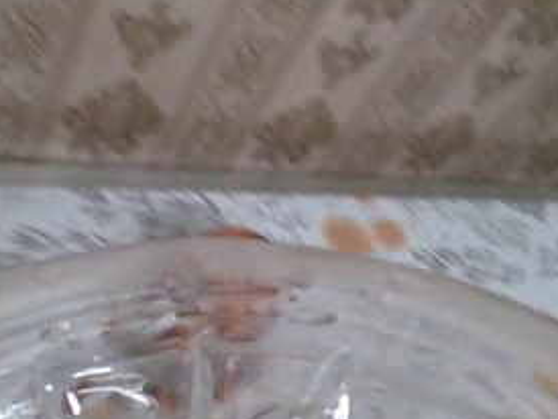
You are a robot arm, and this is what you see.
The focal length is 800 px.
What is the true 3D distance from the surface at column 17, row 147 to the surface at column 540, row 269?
~41.8 centimetres

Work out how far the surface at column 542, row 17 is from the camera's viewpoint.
Somewhere near 57.9 centimetres.

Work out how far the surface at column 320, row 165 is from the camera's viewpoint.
Depth: 63.1 centimetres.

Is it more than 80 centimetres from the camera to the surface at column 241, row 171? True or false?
false

